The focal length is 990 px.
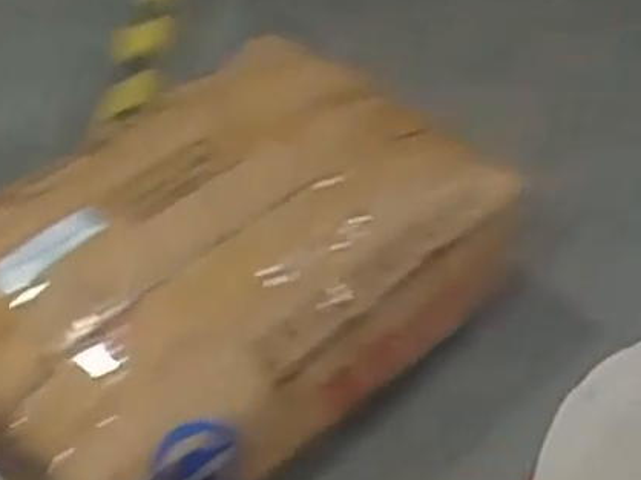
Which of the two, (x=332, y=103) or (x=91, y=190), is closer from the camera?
(x=91, y=190)

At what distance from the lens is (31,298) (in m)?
1.107

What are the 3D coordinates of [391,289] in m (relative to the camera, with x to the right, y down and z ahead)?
(0.082, 0.057, 1.158)

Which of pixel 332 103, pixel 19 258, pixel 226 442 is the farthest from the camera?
pixel 332 103

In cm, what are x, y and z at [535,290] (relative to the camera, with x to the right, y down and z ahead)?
(29.2, 6.9, 137.0)

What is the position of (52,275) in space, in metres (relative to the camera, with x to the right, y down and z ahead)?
(-0.307, 0.040, 1.119)

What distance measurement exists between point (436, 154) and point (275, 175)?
204 millimetres

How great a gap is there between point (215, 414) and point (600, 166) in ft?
1.835

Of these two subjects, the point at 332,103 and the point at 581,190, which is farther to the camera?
the point at 332,103

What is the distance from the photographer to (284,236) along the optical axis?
1125mm

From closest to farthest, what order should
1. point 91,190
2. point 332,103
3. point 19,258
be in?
1. point 19,258
2. point 91,190
3. point 332,103

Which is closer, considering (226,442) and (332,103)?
(226,442)

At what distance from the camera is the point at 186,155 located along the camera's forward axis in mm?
1285

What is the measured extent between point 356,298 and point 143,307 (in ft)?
0.832

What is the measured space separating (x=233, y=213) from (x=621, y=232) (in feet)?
1.744

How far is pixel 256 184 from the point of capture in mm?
1207

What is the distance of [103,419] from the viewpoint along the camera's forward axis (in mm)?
1020

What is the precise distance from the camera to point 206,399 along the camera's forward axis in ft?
3.512

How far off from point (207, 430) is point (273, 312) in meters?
0.162

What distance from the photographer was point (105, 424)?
1021mm

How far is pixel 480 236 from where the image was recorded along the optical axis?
122.1 centimetres

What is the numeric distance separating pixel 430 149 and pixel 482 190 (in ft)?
0.271

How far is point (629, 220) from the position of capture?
1.332 metres
